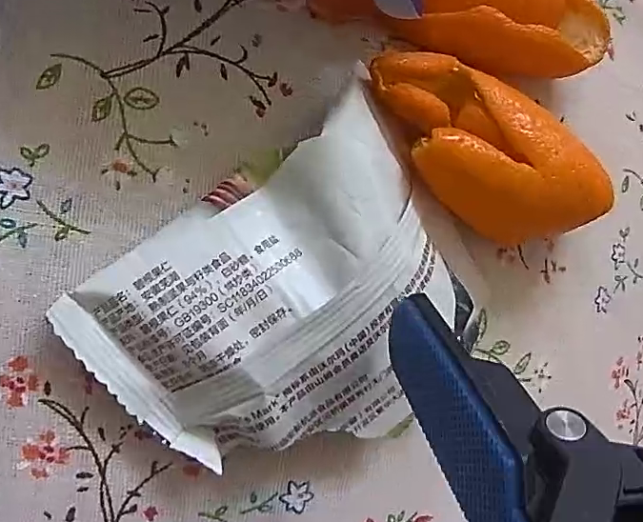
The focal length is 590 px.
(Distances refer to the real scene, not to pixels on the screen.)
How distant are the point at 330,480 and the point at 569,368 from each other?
9.5 cm

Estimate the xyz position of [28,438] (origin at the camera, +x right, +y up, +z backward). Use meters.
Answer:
(-0.063, -0.043, -0.118)

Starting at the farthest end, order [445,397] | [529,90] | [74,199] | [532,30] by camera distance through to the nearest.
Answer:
[529,90]
[532,30]
[74,199]
[445,397]

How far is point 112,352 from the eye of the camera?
0.381 feet

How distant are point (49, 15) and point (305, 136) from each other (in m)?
0.071

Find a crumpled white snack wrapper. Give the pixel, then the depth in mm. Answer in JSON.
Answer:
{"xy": [261, 322], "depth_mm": 121}

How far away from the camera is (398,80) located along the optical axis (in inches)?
5.50

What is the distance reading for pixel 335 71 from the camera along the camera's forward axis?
152 millimetres

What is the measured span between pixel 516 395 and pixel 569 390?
11.6cm

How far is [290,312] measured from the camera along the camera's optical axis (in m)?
0.123

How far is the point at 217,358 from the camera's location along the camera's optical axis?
0.119 metres

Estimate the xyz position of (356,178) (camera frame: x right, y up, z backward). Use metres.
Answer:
(0.008, 0.018, -0.128)

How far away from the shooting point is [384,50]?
159 millimetres

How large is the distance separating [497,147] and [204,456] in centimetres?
10.5

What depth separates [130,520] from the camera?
12.9 cm

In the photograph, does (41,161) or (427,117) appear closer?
(41,161)

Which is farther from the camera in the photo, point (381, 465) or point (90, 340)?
point (381, 465)

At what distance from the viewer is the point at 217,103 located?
0.451 ft
